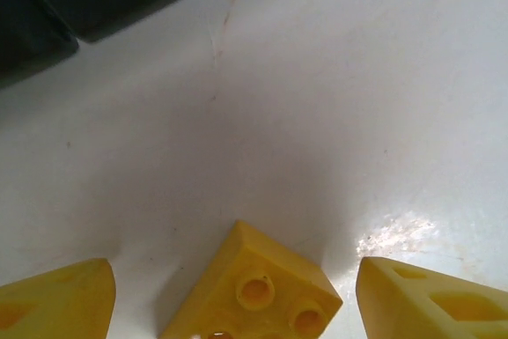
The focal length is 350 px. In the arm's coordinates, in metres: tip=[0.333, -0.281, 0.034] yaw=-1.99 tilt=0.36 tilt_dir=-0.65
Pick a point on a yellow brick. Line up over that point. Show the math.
Yellow brick: at (252, 302)
Where the gripper would land: (235, 276)
Gap right in the image ~ 0.004 m
Gap up in the image ~ -0.004 m
Image right, in the arm's axes = (cos(yaw), sin(yaw)) = (cos(-1.99), sin(-1.99)) = (-0.407, -0.913)
Image up, in the arm's axes = (-sin(yaw), cos(yaw)) = (0.913, -0.407)
Move = gap right * image right + gap up * image up = 0.004 * (-0.407, -0.913) + (-0.004) * (0.913, -0.407) = (-0.005, -0.002) m
Target = tip + move = (0.333, -0.281) + (-0.005, -0.002) = (0.328, -0.283) m
Length of the move = sqrt((-0.005)**2 + (-0.002)**2) = 0.005 m
Lined up before moving (within 0.02 m)? 0.005 < 0.02, so yes
